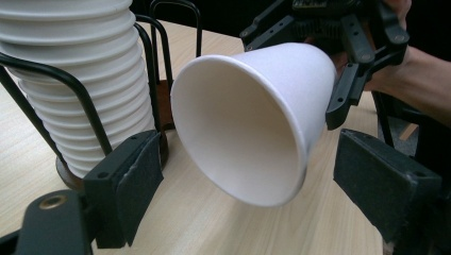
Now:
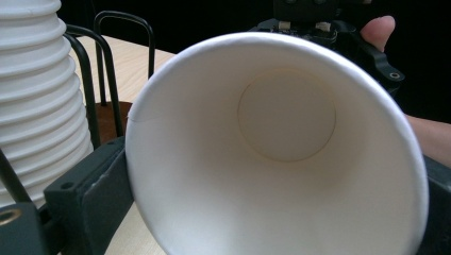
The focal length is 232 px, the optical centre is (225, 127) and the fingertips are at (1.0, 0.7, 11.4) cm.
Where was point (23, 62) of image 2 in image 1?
[108, 49]
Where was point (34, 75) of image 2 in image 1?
[114, 60]
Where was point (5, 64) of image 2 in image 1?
[97, 51]
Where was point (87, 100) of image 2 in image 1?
[150, 79]
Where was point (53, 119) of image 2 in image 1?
[127, 94]
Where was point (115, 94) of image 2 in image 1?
[170, 72]
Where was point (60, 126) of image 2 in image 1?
[131, 101]
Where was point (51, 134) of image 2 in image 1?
[126, 106]
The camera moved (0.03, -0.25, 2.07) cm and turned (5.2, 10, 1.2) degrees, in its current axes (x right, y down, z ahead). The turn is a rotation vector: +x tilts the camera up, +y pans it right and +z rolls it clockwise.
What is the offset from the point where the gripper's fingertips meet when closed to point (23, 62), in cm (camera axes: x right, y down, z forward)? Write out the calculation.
In image 1: (108, 49)
Lens distortion: small
With the camera's turn undone = (108, 49) rotated by (-5.2, -10, -1.2) degrees = (54, 68)
Disparity in x = 54 - 23 = 31 px
Pixels from centre = 54 - 225 = -171 px
Depth = (focal length · move right - pixels from centre · move ahead) / disparity = (232 · 0.03 - (-171) · 2.07) / 31 = (6.96 - (-353.97)) / 31 = 360.93 / 31 = 11.6 cm
Right of the camera = (x - centre x) · depth / focal length = (23 - 225) · 11.6 / 232 = -10.1 cm
Down from the camera = (y - centre y) · depth / focal length = (62 - 127) · 11.6 / 232 = -3.2 cm
From the fingertips = (right, down, depth) - fingertips = (-10.1, -3.2, 11.6) - (1.0, 0.7, 11.4) = (-11.1, -3.9, 0.2) cm
Between the fingers? no
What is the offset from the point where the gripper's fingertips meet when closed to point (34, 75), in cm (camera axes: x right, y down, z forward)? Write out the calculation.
In image 1: (114, 60)
Lens distortion: small
With the camera's turn undone = (114, 60) rotated by (-5.2, -10, -1.2) degrees = (61, 79)
Disparity in x = 61 - 34 = 27 px
Pixels from centre = 61 - 225 = -164 px
Depth = (focal length · move right - pixels from centre · move ahead) / disparity = (232 · 0.03 - (-164) · 2.07) / 27 = (6.96 - (-339.48)) / 27 = 346.44 / 27 = 12.8 cm
Right of the camera ≈ -10.7 cm
Down from the camera ≈ -2.9 cm
From the fingertips = (right, down, depth) - fingertips = (-10.7, -2.9, 12.8) - (1.0, 0.7, 11.4) = (-11.7, -3.6, 1.4) cm
Between the fingers? no
